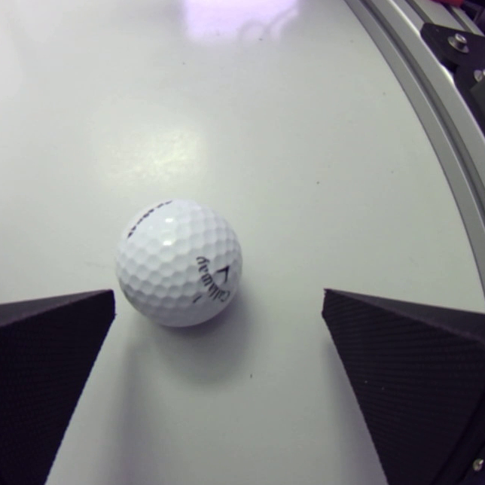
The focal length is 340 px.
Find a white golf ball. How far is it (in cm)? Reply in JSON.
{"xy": [179, 248], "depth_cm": 9.5}
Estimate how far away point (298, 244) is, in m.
0.141
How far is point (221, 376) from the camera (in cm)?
11.8
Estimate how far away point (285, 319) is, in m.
0.127
